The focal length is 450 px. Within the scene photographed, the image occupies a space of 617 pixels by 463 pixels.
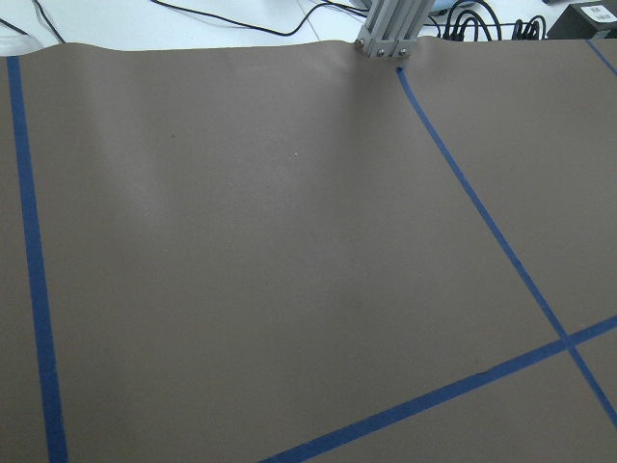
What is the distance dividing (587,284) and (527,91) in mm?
281

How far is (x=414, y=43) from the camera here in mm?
540

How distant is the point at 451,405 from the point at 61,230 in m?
0.324

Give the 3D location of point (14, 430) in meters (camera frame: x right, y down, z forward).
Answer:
(-0.175, 0.118, 0.265)

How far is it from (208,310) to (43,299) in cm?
11.2

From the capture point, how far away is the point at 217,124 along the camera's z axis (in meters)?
0.427

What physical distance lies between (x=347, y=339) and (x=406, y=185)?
0.582ft

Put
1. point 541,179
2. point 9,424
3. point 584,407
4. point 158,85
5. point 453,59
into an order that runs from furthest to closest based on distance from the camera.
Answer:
1. point 453,59
2. point 541,179
3. point 158,85
4. point 584,407
5. point 9,424

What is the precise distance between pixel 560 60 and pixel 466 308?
1.565ft

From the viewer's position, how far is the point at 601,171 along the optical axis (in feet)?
1.781

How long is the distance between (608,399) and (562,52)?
52.1 cm

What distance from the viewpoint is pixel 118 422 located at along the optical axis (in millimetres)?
281

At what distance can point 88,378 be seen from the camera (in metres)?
0.290

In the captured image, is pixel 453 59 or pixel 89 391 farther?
pixel 453 59

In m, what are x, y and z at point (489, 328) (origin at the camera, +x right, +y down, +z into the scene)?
(0.156, 0.082, 0.386)

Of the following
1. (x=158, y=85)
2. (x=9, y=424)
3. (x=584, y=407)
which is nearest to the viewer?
(x=9, y=424)

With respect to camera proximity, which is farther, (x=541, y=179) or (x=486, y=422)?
(x=541, y=179)

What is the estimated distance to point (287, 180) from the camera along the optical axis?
0.414 m

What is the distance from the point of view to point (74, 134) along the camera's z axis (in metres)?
0.382

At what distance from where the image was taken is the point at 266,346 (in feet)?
1.082

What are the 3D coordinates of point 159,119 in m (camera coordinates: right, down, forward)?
(-0.138, -0.106, 0.414)

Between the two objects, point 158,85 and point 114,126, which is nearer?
point 114,126

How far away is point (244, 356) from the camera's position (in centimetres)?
32.2
